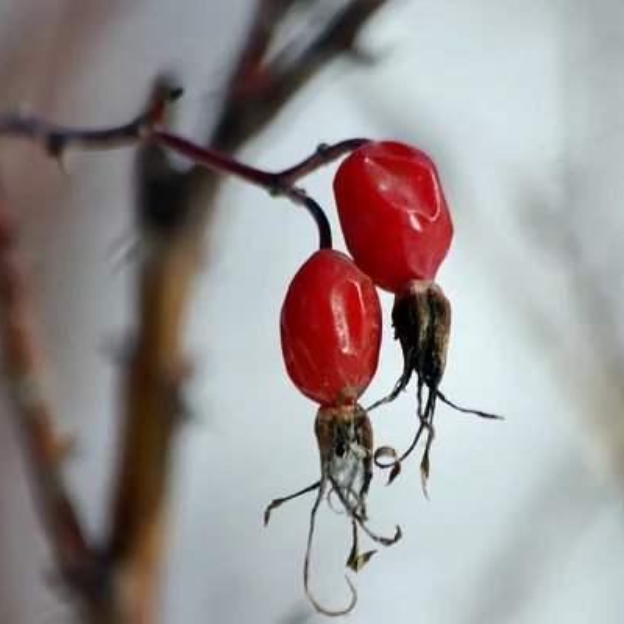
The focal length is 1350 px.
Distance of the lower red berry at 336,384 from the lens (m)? 0.141 meters.
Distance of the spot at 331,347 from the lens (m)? 0.139 meters.
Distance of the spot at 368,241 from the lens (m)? 0.140 meters.
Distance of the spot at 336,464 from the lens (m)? 0.144 meters.
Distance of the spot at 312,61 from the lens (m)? 0.172 meters.
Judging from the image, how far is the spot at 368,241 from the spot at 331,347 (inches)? 0.5 inches.
